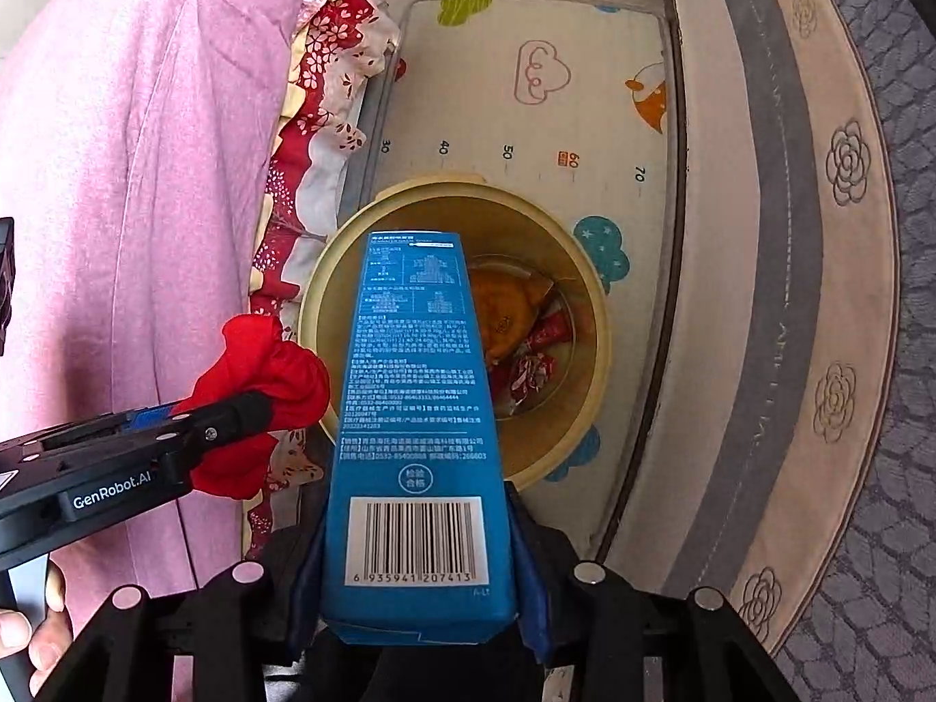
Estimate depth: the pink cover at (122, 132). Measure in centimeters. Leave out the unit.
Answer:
20.2
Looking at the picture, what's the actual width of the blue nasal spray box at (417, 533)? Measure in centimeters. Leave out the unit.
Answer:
4.4
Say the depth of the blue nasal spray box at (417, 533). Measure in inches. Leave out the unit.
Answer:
3.8
